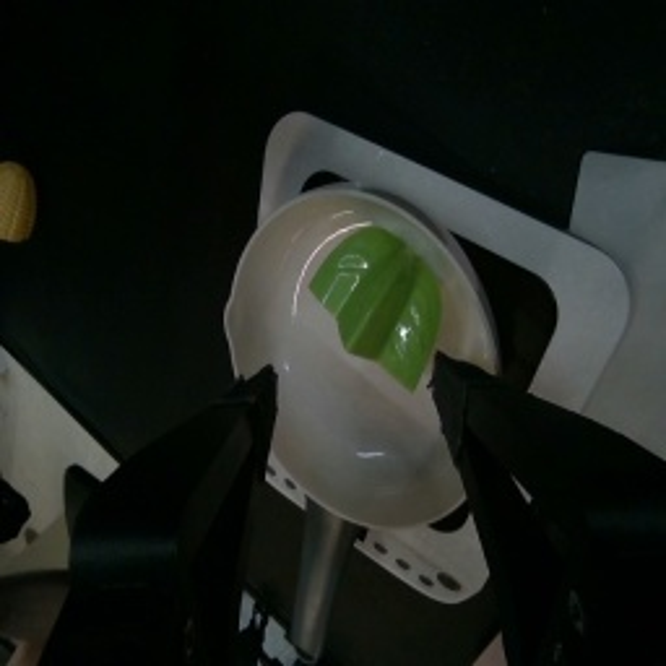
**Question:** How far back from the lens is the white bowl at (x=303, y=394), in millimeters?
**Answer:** 208 mm

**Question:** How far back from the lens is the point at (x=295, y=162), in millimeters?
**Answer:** 193 mm

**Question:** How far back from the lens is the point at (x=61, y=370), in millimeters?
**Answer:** 401 mm

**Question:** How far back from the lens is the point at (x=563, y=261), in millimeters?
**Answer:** 151 mm

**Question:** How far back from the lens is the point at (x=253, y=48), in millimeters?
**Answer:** 217 mm

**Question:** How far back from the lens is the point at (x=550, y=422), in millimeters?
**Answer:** 92 mm

